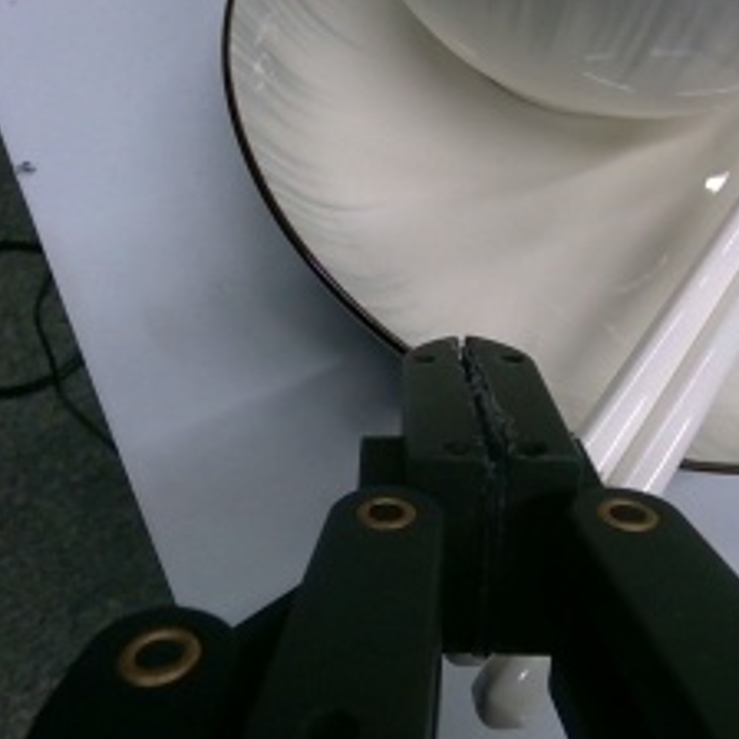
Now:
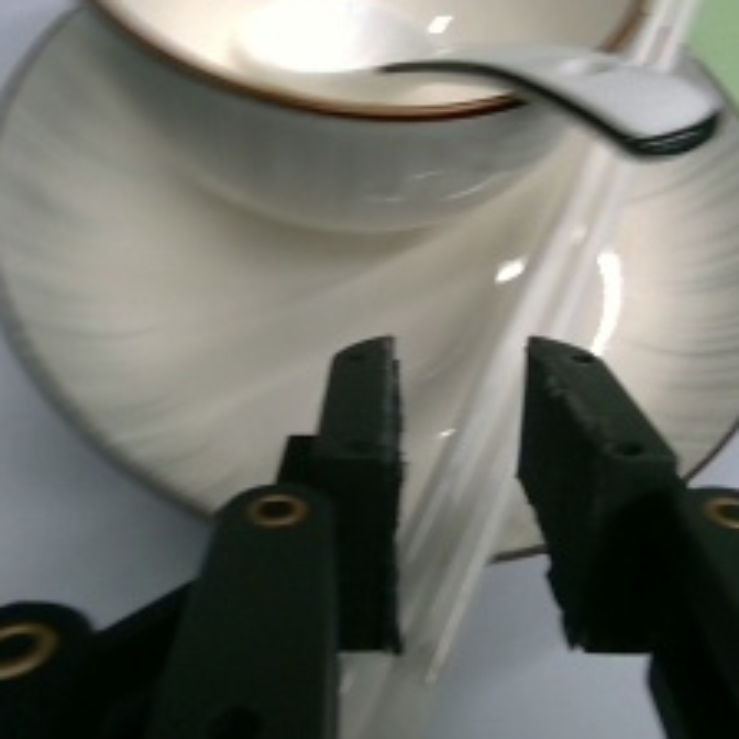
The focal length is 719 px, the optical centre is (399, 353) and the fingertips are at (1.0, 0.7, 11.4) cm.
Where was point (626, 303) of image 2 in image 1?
out of view
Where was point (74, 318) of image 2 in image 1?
[304, 183]
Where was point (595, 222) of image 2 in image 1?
out of view
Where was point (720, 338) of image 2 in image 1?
out of view
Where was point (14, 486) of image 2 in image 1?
[228, 354]
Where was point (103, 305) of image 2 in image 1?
[332, 174]
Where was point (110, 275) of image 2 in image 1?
[334, 145]
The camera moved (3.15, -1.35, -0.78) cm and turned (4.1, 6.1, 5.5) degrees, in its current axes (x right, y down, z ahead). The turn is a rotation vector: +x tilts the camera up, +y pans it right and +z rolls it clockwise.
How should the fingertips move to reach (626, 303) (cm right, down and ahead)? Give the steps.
In image 1: out of view, so can't triangulate
Depth by eye ~ 18.1 cm
Right of the camera = (x - centre x) * depth / focal length = (626 - 399) * 18.1 / 719 = 5.7 cm
Down from the camera = (y - centre y) * depth / focal length = (303 - 353) * 18.1 / 719 = -1.3 cm
From the fingertips = (right, down, depth) - fingertips = (5.7, -1.3, 18.1) - (1.0, 0.7, 11.4) = (4.7, -2.0, 6.7) cm
Would the fingertips close on that exact spot? no
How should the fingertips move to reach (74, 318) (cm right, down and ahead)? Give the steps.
In image 1: (304, 183)
Lens distortion: small
Without the rotation = (304, 183) rotated by (-4.1, -6.1, -5.5) degrees = (213, 247)
Parallax in x = 213 - 74 = 139 px
Pixels from centre = 213 - 399 = -186 px
Depth = (focal length * move right - pixels from centre * move ahead) / parallax = (719 * 3.15 - (-186) * (-0.78)) / 139 = (2264.85 - 145.08) / 139 = 2119.77 / 139 = 15.3 cm
Right of the camera = (x - centre x) * depth / focal length = (74 - 399) * 15.3 / 719 = -6.9 cm
Down from the camera = (y - centre y) * depth / focal length = (318 - 353) * 15.3 / 719 = -0.7 cm
From the fingertips = (right, down, depth) - fingertips = (-6.9, -0.7, 15.3) - (1.0, 0.7, 11.4) = (-7.9, -1.4, 3.9) cm
Would the fingertips close on that exact spot? no
